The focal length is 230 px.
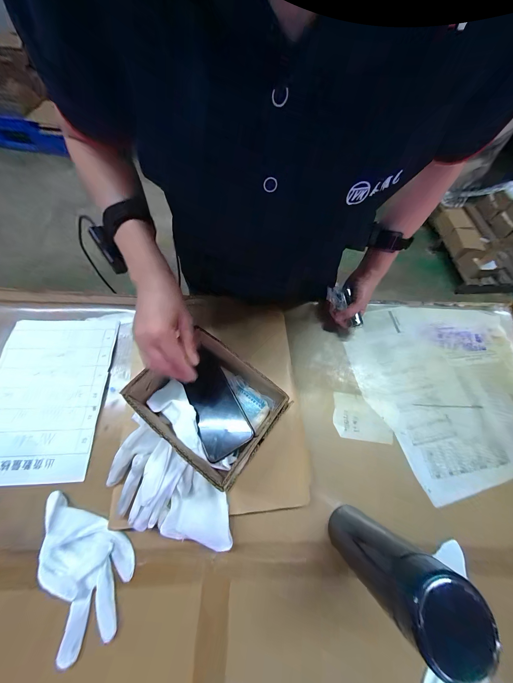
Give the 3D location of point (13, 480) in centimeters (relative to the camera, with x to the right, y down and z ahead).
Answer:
(-39.6, 22.8, 37.6)

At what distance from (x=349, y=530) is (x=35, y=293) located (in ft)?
2.51

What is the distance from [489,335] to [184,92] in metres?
0.77

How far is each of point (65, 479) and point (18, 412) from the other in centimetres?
15.6

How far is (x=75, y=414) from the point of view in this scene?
41.5 cm

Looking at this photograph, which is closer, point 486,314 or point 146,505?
point 146,505

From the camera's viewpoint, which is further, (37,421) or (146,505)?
(37,421)

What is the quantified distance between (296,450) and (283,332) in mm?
233

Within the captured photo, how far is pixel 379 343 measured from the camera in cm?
50.1

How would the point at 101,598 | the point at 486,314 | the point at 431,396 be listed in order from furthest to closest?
the point at 486,314 → the point at 431,396 → the point at 101,598

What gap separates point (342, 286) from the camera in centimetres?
51.3

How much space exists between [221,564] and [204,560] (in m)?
0.03

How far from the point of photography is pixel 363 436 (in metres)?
0.42

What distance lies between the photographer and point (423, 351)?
0.51m

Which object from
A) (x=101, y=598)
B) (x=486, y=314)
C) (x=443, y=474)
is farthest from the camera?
(x=486, y=314)

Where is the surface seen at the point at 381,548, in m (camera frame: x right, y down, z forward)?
(0.149, 0.247, 0.269)

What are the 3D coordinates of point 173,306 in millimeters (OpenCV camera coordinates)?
(-103, -42, 284)

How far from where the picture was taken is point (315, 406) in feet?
1.47

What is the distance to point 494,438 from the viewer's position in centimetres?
42.8

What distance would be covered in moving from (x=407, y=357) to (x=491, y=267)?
1695mm

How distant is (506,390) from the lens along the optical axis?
47.5cm

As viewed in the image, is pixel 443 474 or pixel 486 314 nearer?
pixel 443 474

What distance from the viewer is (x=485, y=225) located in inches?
67.72
